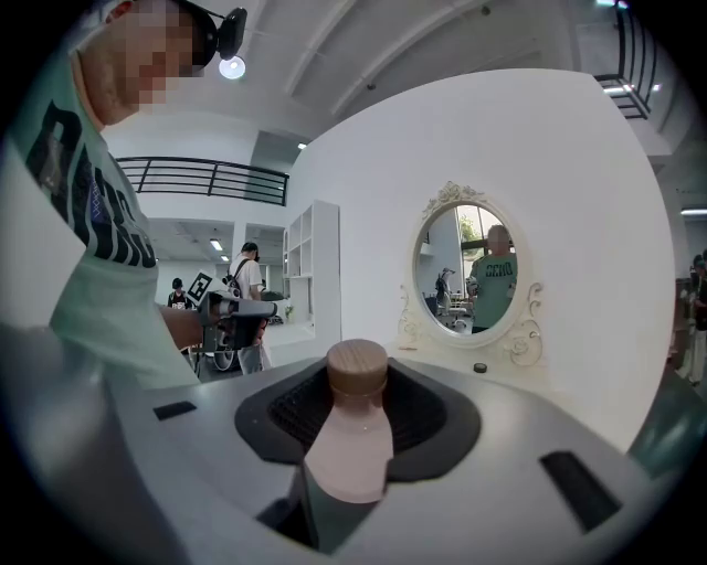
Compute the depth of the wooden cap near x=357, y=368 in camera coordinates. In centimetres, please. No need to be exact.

about 9 centimetres

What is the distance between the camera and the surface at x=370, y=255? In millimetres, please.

about 1116 millimetres

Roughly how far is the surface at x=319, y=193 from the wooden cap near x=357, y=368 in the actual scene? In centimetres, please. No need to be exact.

about 211 centimetres

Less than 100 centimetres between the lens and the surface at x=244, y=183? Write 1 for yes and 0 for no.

0

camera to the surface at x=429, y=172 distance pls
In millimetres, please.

about 725 millimetres

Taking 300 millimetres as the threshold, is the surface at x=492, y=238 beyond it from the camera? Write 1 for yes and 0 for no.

1

